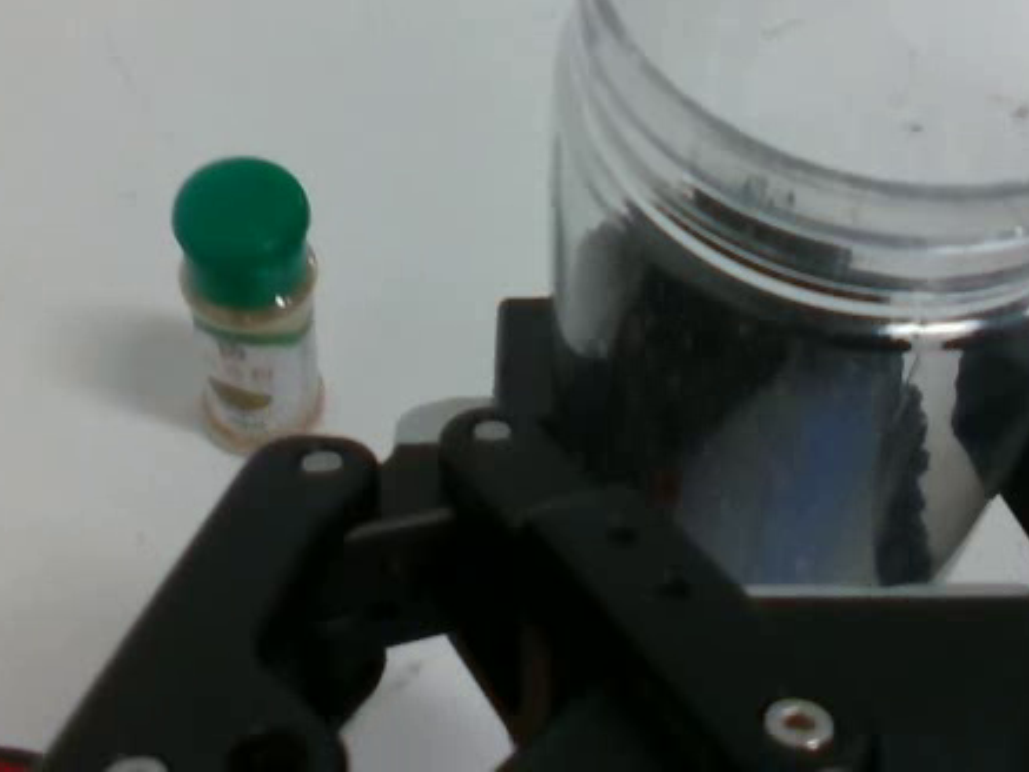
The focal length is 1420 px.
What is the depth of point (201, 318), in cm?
39.8
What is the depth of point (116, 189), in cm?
51.6
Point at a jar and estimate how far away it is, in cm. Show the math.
Position in the image: (241, 217)
Edge pixels: (192, 310), (312, 296)
Apparent size = √((312 - 192)² + (310 - 296)²) = 121 px
Actual size ≈ 3.3 cm
Depth = focal length × actual size / apparent size = 1420 × 3.3 / 121 = 38.7 cm
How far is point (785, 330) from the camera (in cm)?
14.8
